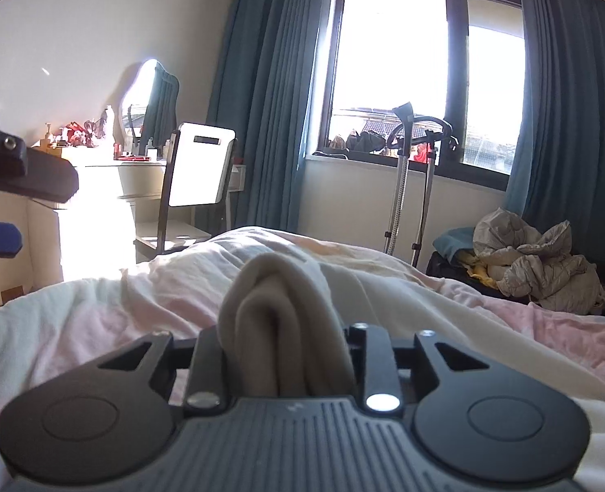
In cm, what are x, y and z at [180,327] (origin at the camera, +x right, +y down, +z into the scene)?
(-10.3, 7.0, 23.7)

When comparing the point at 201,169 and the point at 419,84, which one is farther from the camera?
the point at 419,84

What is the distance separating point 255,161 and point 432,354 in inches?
70.49

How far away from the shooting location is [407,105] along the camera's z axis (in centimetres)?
115.5

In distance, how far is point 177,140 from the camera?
1.014 m

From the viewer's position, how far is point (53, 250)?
770mm

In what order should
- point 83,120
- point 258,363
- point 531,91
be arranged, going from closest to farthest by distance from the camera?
point 258,363 → point 83,120 → point 531,91

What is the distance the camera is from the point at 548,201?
3.959 feet

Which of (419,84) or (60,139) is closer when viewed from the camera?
(60,139)

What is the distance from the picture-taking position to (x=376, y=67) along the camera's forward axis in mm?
1644

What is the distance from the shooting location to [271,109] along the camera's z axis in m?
1.656

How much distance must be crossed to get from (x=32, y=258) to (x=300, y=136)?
147.7cm

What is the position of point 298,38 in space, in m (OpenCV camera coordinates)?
(-0.018, -1.222, 1.499)

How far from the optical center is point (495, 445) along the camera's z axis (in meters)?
0.038

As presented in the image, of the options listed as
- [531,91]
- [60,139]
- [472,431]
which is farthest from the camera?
[531,91]

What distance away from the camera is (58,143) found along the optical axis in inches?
32.34

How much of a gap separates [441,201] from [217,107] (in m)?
1.483

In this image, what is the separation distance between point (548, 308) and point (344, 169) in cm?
127.5

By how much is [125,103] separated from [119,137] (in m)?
0.171

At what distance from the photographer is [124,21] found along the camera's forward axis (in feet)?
3.186

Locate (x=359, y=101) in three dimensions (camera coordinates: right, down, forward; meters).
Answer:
(0.366, -0.909, 1.749)

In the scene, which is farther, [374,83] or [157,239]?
[374,83]

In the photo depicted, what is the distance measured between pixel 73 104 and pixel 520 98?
2311 millimetres
